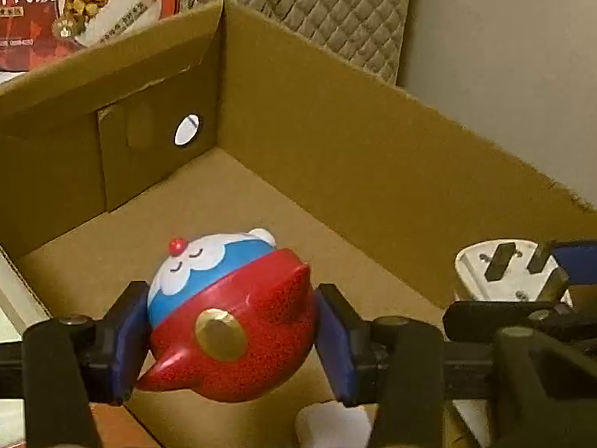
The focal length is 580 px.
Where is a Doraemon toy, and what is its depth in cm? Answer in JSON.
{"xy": [231, 304], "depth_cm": 12.6}
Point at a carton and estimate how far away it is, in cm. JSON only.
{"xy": [68, 179], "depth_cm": 35.2}
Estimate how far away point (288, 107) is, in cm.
37.6
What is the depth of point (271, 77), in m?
0.38
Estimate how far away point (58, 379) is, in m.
0.08
